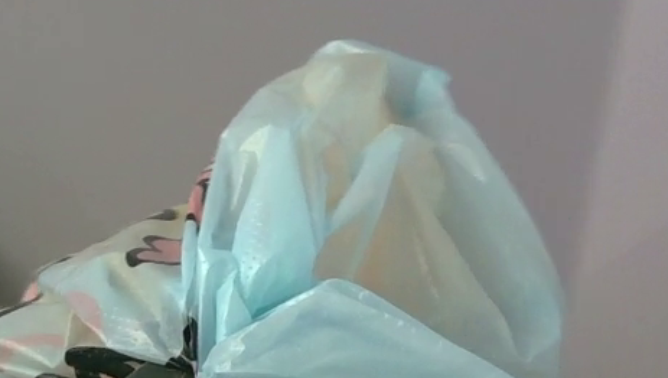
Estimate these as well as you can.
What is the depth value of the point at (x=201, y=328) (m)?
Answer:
About 0.119m from the camera.
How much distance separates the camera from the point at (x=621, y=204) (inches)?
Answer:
24.5in.
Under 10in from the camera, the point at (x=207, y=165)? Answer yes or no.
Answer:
no
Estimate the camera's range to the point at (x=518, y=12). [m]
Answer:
Roughly 0.607m from the viewpoint.
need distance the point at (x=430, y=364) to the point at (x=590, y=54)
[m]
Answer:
Somewhere around 0.581m.
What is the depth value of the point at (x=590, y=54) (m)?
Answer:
Its depth is about 0.627m.
